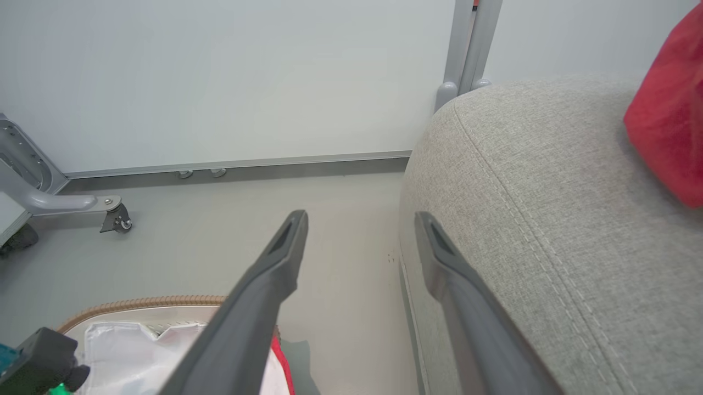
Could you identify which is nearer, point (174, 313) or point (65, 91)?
point (174, 313)

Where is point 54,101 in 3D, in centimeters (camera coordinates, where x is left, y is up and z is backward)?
(61.4, 19.9, -52.6)

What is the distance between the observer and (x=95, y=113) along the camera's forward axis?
0.549m

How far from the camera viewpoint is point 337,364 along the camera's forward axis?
0.396 m

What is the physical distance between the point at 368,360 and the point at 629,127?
39.9 cm

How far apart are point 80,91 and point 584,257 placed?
801 mm

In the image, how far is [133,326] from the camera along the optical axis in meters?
0.339

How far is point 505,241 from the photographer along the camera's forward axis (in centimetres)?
16.8

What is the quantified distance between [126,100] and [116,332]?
0.450 m

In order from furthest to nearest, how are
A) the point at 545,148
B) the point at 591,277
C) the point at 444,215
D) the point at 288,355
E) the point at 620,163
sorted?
the point at 288,355
the point at 444,215
the point at 545,148
the point at 620,163
the point at 591,277

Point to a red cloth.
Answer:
[668,120]

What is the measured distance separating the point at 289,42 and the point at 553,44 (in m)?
0.484

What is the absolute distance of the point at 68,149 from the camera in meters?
0.606

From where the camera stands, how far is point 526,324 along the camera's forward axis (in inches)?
5.48

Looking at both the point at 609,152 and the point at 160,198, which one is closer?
the point at 609,152

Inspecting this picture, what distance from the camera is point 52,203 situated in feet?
1.826

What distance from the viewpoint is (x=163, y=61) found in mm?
485

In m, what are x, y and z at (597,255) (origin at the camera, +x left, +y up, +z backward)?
(-0.125, -0.030, -0.132)
